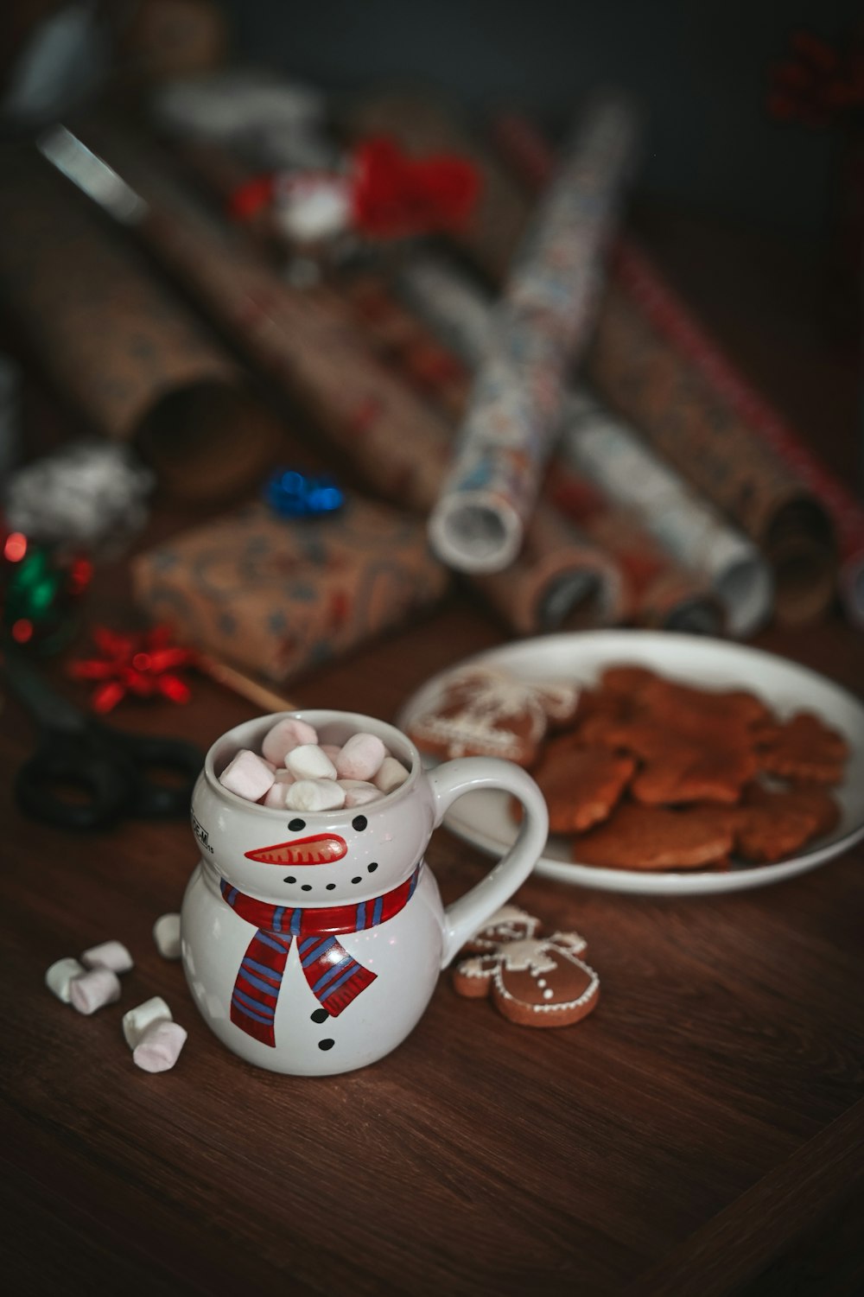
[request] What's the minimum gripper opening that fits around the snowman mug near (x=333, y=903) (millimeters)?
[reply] About 128 millimeters, judging by the image.
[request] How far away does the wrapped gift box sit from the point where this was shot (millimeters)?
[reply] I'd say 942 millimeters.
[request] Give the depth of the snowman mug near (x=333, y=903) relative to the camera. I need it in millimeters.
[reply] 657 millimeters.
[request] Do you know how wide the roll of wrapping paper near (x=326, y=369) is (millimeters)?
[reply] Maybe 51 millimeters.
